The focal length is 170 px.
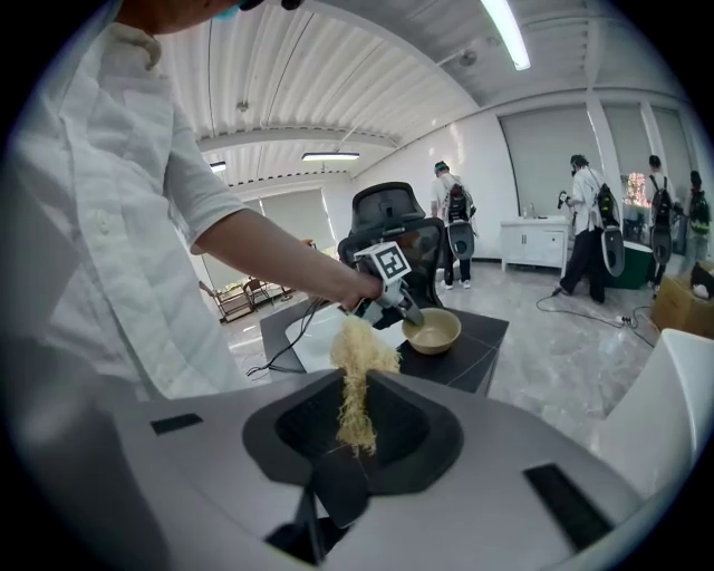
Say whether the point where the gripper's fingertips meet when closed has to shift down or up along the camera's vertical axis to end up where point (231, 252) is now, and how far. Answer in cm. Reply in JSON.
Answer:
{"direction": "up", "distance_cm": 10.0}

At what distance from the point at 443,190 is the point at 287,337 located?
2.06 meters

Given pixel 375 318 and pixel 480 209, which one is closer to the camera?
pixel 375 318

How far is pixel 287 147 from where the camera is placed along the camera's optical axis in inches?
94.59

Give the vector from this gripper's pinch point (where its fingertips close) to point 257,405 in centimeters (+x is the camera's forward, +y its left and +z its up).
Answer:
(-5.3, 3.4, 0.4)

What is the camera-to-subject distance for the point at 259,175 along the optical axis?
3048 mm

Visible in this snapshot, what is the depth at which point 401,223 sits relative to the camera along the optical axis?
662mm

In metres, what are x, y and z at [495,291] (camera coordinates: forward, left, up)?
(1.799, -1.748, -0.075)

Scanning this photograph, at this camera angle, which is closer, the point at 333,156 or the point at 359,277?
the point at 359,277

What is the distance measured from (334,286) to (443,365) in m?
0.25

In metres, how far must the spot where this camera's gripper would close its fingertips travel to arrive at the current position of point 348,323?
0.03

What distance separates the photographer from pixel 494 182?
2107 mm

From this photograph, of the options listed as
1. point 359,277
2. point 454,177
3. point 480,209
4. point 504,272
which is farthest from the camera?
point 480,209

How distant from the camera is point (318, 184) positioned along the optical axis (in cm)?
410.4

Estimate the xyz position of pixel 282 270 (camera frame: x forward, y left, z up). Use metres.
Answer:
(0.232, 0.110, 0.022)

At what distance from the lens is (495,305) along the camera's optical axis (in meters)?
1.56

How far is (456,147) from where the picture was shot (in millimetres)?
2303

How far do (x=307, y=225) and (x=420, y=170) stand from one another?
3.01 metres

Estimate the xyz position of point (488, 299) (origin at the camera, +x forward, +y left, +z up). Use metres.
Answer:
(1.709, -1.535, -0.163)

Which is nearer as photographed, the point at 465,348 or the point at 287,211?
the point at 465,348

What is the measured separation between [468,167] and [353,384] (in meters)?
3.69

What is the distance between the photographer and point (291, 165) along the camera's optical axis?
10.371ft

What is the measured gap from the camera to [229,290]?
3330 millimetres

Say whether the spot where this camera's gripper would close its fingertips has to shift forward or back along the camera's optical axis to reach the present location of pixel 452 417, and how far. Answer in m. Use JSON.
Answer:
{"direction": "back", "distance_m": 0.058}

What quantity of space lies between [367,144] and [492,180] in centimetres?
237.1

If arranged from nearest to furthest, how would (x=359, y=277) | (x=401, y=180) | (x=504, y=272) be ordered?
(x=359, y=277)
(x=504, y=272)
(x=401, y=180)

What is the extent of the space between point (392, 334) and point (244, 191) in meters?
4.47
